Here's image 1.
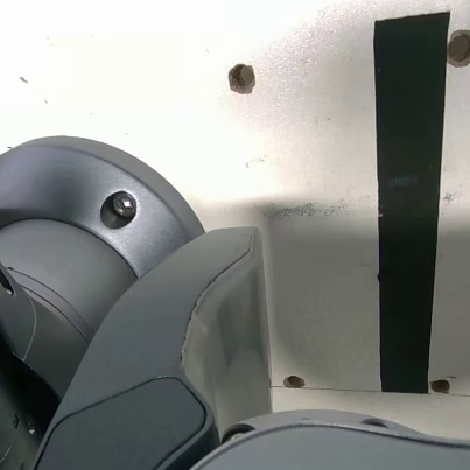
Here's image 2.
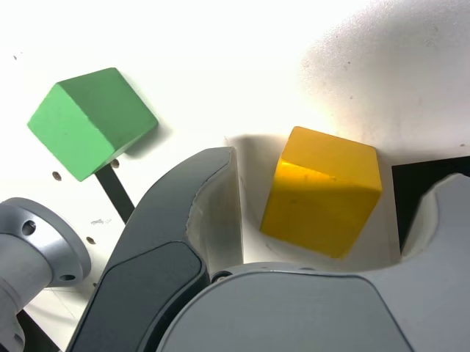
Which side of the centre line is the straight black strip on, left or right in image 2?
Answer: Left.
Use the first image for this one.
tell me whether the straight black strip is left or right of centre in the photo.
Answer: Right.
